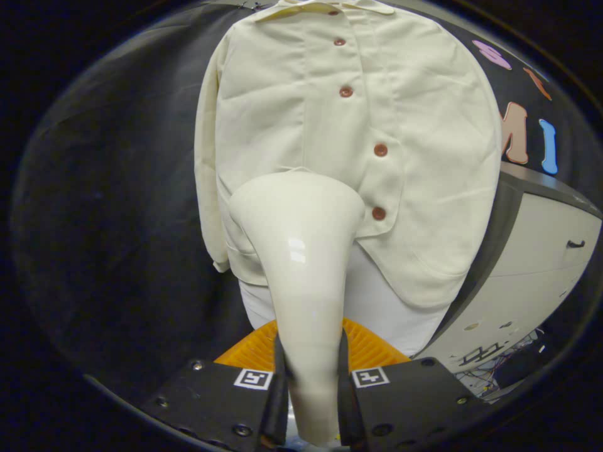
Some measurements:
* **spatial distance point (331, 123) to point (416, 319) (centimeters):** 29.6
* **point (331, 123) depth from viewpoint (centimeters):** 16.8
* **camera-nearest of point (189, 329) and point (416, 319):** point (416, 319)
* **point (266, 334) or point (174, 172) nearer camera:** point (266, 334)
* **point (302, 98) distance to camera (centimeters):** 16.3
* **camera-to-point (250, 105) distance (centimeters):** 17.6
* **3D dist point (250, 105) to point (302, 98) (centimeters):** 5.7
